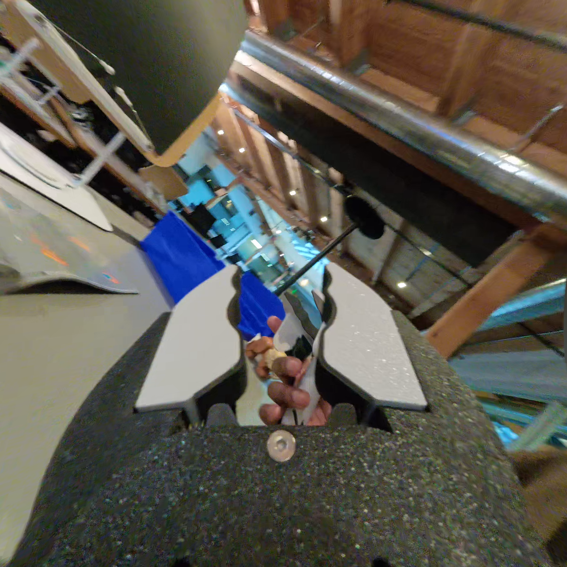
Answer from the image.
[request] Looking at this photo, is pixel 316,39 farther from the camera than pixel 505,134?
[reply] Yep
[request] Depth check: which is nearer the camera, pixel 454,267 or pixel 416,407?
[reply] Pixel 416,407
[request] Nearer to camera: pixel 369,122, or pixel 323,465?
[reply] Pixel 323,465
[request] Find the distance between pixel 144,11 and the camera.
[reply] Roughly 0.39 metres
